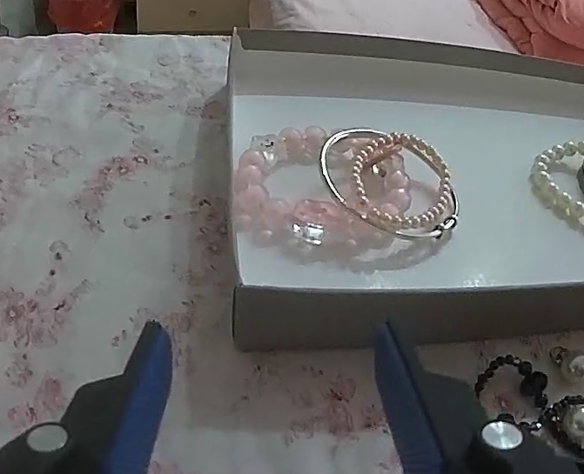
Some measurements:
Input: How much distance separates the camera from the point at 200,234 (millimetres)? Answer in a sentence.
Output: The z-distance from the camera to the point at 200,234 is 228 mm.
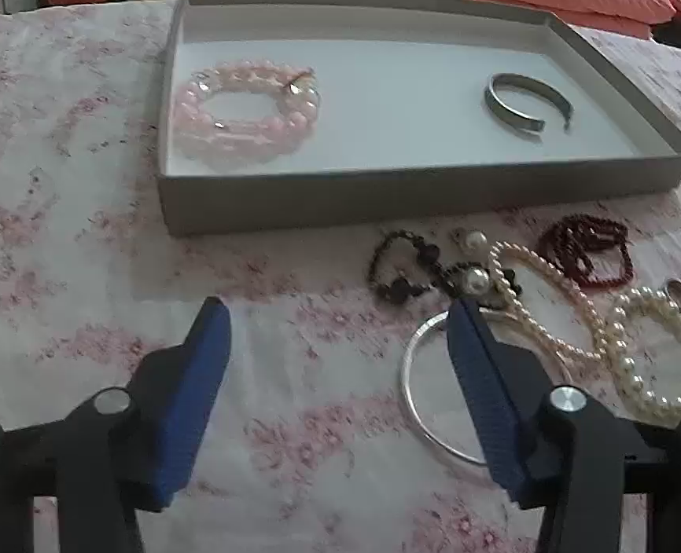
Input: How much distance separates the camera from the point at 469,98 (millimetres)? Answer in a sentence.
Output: The z-distance from the camera to the point at 469,98 is 298 mm.
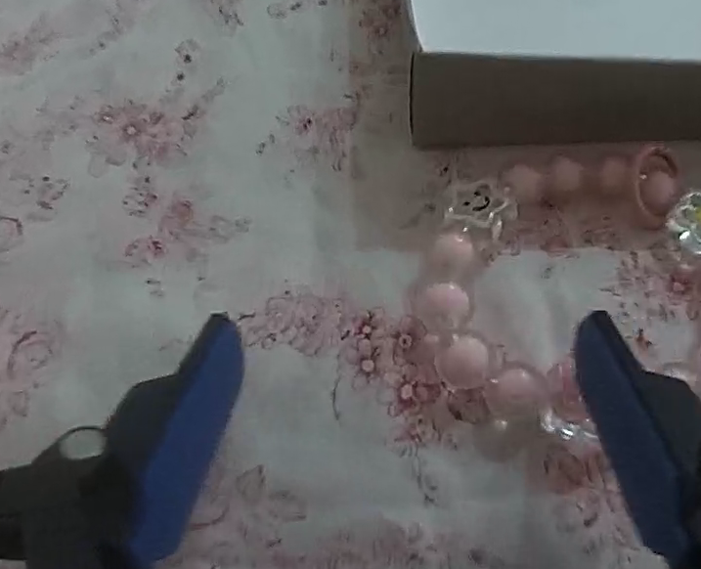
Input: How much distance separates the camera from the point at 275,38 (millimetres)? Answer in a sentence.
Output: The z-distance from the camera to the point at 275,38 is 188 mm.
